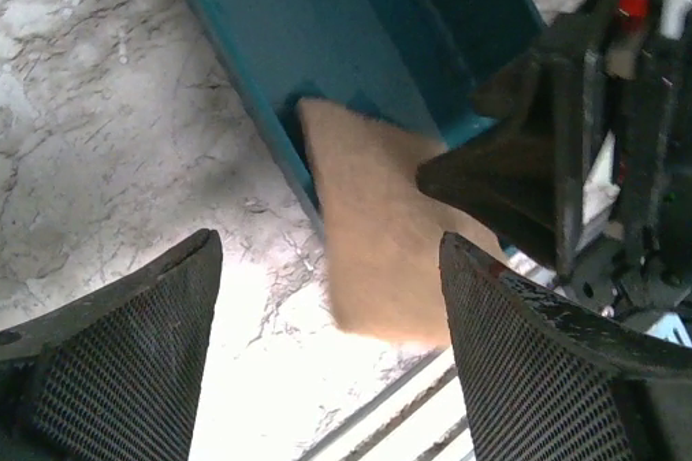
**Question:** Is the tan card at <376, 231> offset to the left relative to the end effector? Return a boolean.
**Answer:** False

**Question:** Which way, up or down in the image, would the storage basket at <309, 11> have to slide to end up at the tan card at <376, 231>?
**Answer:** Down

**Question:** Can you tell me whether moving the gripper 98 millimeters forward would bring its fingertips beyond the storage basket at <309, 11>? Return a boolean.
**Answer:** False

